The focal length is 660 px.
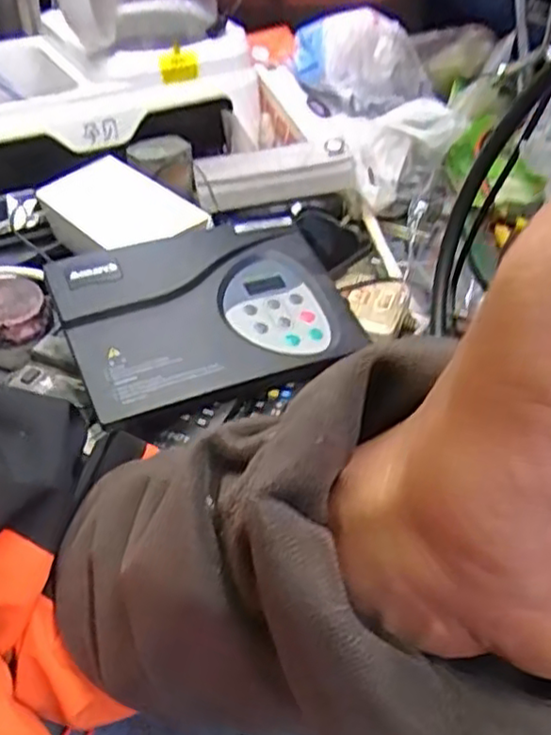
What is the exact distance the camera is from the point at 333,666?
5.06 inches

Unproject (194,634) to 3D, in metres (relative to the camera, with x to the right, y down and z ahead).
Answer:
(-0.024, 0.080, 0.184)

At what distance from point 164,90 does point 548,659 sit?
67.1 centimetres

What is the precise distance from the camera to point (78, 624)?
25.3 cm

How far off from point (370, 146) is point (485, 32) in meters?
0.13

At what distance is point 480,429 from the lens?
10.3 centimetres

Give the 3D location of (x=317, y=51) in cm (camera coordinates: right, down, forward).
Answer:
(3.9, -28.2, 71.0)

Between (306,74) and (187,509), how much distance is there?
63.3cm

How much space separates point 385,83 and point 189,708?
0.62 metres

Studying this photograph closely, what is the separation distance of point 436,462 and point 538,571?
2.6 centimetres

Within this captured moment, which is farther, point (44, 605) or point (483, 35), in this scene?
point (483, 35)

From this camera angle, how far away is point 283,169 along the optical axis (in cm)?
70.8

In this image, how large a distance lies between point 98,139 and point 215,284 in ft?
0.85

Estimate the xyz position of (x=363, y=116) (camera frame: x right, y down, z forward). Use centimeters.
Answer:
(8.4, -22.8, 71.6)

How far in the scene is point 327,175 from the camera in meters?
0.70

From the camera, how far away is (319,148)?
711mm

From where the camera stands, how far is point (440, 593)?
0.13 metres

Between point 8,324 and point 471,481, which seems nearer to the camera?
point 471,481

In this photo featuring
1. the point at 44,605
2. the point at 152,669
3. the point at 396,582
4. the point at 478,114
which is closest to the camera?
the point at 396,582

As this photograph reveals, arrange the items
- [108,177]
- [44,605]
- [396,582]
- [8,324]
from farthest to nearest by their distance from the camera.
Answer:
[108,177] > [8,324] > [44,605] > [396,582]

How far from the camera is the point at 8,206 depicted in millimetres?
649

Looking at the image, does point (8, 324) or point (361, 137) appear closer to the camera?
point (8, 324)

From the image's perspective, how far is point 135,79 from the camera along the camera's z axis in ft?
2.25
